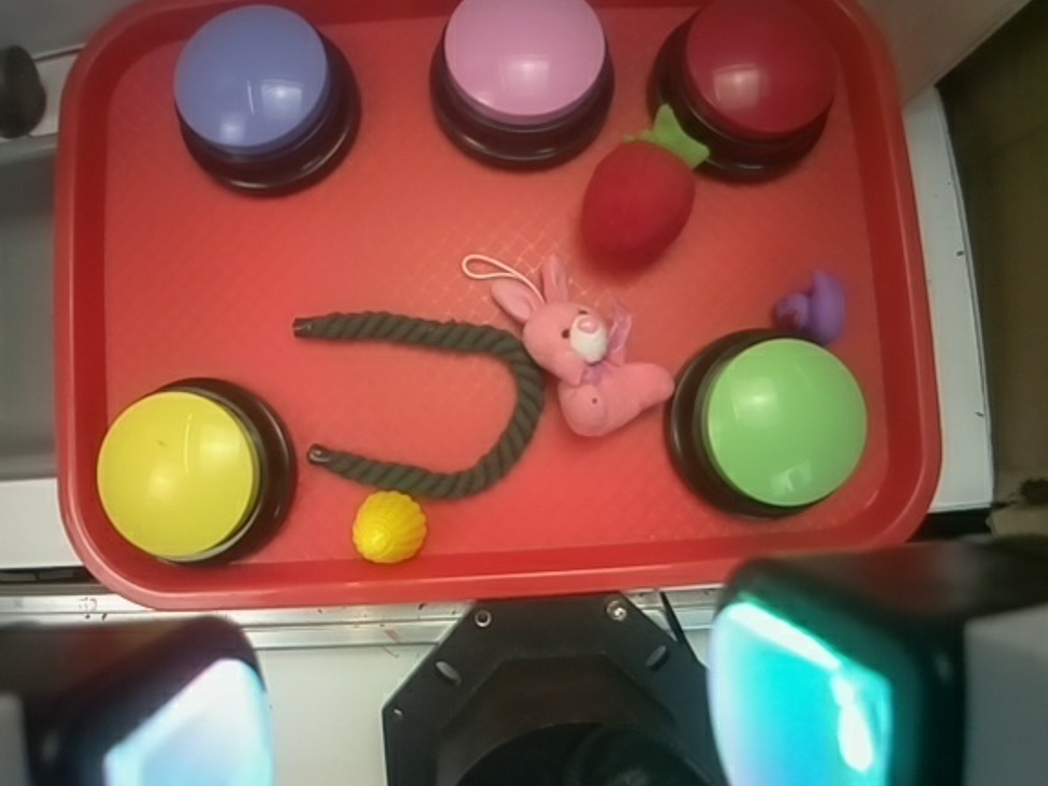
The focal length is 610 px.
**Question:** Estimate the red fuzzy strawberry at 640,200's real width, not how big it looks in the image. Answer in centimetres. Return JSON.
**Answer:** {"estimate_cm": 4.3}

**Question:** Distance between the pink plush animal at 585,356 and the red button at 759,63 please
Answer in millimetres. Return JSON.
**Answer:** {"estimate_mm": 152}

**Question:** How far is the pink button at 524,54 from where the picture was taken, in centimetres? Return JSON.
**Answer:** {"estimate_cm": 25.1}

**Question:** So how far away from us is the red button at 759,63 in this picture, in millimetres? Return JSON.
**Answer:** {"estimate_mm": 253}

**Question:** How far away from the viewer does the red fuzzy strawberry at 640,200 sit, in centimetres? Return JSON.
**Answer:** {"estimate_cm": 24.4}

